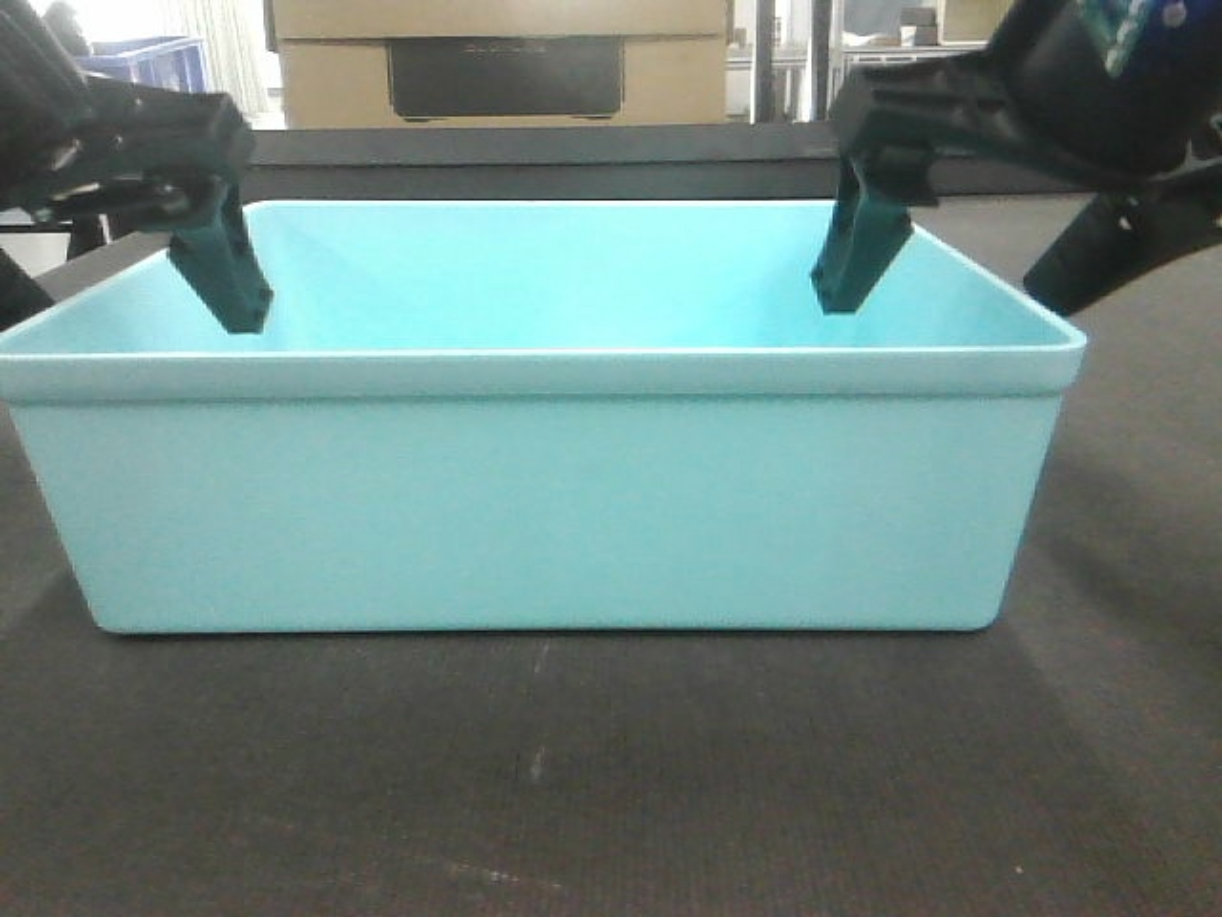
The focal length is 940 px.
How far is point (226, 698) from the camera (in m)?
0.285
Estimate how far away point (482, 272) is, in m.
0.490
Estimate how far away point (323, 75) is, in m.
1.010
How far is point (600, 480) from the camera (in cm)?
28.5
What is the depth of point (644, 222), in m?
0.482
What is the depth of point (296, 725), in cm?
27.5
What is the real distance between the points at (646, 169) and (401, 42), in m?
0.291
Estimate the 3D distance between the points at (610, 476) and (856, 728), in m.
0.103
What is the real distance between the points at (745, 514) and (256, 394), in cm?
14.9
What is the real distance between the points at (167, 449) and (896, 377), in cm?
21.4
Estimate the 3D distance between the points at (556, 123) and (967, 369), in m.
0.841
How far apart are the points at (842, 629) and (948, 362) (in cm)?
9.5
